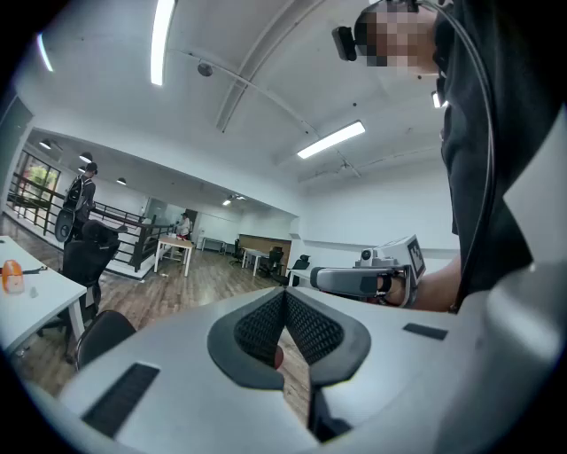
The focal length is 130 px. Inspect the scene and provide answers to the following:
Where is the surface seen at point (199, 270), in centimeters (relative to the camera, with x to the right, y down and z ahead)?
(-237.5, 134.9, 327.6)

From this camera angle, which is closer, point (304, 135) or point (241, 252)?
point (304, 135)

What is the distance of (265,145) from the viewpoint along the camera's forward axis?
286.6 cm

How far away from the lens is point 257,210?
20.597 ft

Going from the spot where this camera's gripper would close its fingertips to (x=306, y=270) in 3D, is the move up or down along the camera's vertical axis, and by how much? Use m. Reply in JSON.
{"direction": "down", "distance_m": 1.059}

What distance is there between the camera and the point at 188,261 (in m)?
2.62

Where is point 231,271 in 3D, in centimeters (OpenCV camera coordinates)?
(-173.2, 160.8, 408.6)

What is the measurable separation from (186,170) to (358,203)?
3.57m

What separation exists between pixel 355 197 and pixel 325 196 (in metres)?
0.85

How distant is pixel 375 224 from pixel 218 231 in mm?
6010

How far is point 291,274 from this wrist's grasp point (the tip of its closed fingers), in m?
2.67

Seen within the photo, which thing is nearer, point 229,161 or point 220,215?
point 229,161

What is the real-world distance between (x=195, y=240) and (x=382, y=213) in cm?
714.8

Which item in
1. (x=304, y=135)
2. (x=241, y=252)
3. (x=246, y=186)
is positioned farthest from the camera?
(x=241, y=252)

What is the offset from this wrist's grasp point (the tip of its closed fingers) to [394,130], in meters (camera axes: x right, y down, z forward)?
(1.808, -1.573, 1.449)

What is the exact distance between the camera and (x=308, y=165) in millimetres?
3139

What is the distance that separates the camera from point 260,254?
450.7 centimetres

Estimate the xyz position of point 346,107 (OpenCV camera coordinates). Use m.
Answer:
(0.934, -1.725, 1.520)

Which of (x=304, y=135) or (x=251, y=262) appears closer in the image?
(x=304, y=135)

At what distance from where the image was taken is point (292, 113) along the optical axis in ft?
5.44

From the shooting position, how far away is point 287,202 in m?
3.54

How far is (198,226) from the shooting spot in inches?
224.50

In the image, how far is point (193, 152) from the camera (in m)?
2.18

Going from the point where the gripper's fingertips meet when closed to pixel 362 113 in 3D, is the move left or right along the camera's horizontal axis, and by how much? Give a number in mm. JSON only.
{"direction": "right", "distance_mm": 1187}

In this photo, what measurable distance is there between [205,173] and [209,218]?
389.3cm

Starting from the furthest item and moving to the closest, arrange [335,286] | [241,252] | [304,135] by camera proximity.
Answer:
[241,252] → [304,135] → [335,286]

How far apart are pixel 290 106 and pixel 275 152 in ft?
4.95
